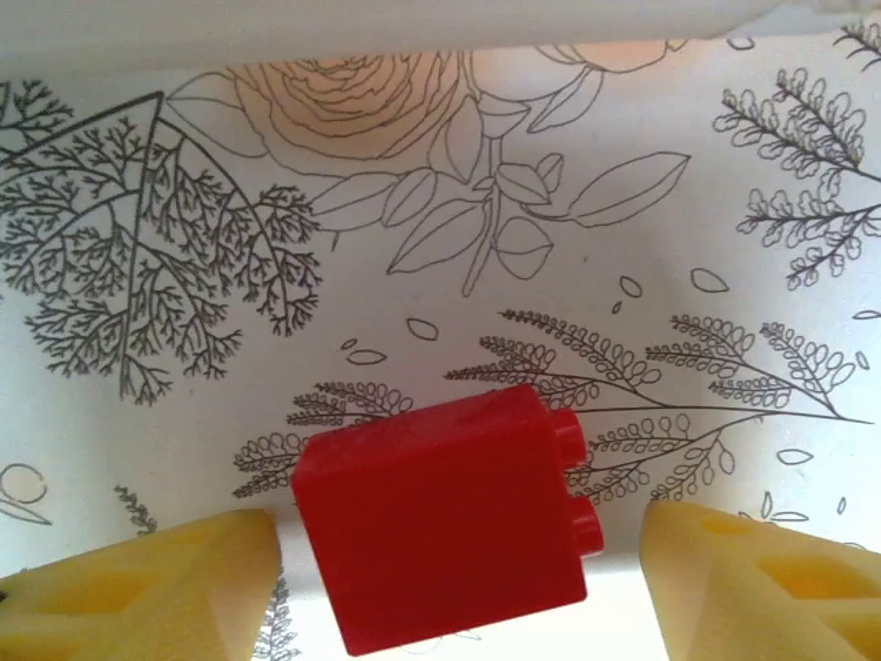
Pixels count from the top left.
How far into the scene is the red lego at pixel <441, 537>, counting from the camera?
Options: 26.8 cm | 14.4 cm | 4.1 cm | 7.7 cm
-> 7.7 cm
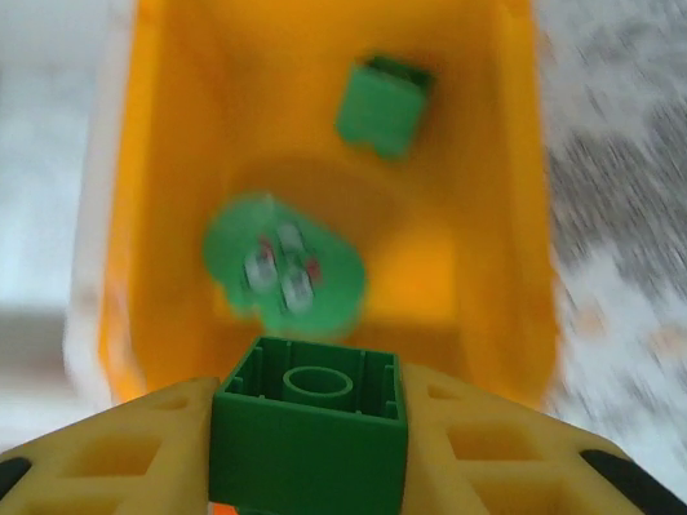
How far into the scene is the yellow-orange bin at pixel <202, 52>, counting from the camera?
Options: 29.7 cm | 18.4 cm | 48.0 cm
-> 18.4 cm
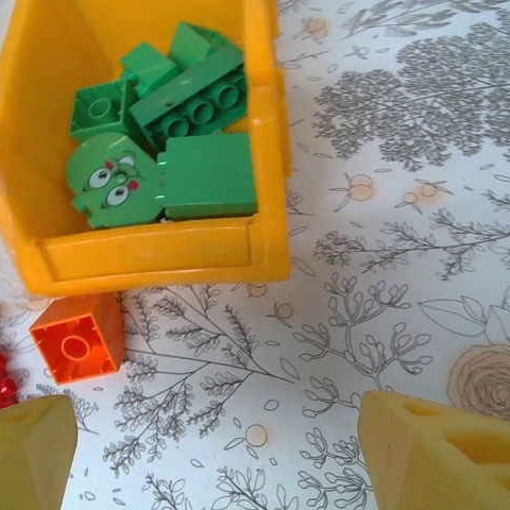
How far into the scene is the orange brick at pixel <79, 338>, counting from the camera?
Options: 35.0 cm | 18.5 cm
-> 18.5 cm
